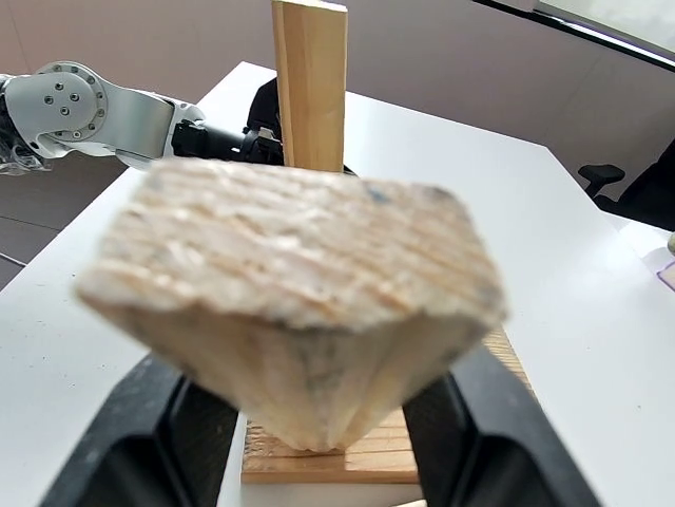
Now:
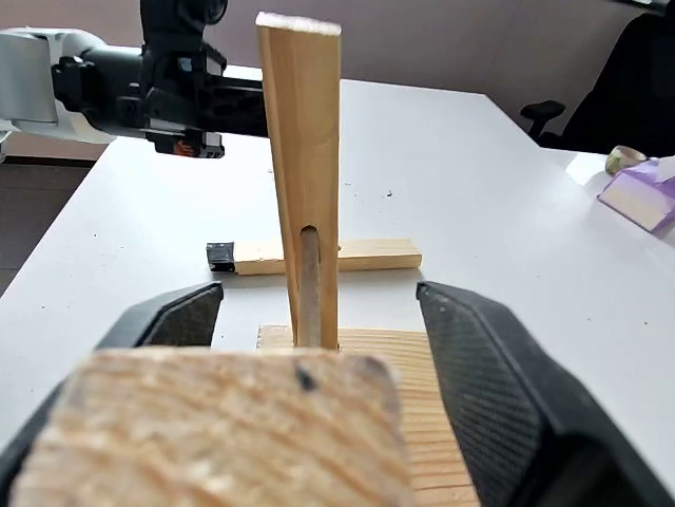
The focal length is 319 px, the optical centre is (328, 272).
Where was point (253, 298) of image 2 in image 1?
hidden
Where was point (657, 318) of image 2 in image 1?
out of view
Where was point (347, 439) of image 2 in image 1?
moved
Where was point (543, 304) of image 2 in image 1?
[585, 379]
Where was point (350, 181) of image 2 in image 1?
hidden
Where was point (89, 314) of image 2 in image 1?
hidden
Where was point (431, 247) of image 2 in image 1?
hidden
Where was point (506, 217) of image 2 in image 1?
[554, 275]
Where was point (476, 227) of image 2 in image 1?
[520, 279]
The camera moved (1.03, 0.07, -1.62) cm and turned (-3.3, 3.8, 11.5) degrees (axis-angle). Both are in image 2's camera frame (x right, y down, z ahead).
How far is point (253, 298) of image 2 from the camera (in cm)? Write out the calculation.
Same point in image 1: hidden, so can't triangulate
Depth by eye ≈ 32.2 cm
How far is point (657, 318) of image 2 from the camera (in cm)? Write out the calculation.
Same point in image 1: out of view, so can't triangulate
Depth by eye ≈ 37.2 cm
